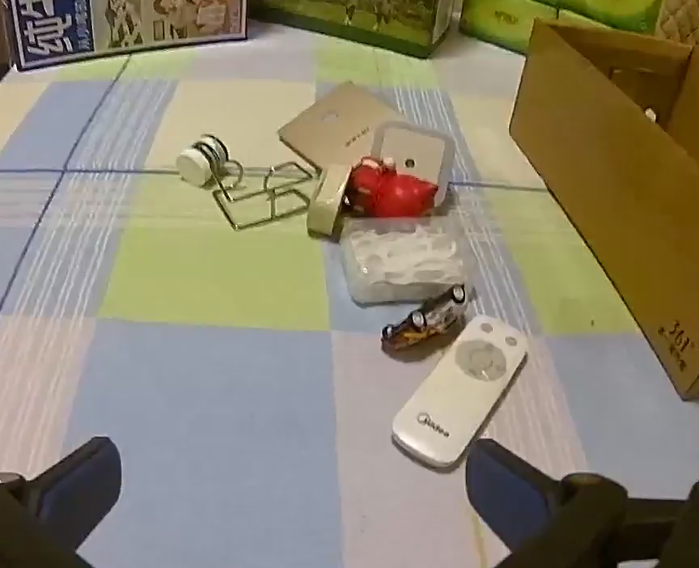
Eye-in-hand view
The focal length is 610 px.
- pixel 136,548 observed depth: 26 cm
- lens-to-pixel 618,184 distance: 41 cm
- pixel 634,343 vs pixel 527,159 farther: pixel 527,159
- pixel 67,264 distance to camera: 39 cm
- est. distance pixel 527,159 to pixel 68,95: 47 cm
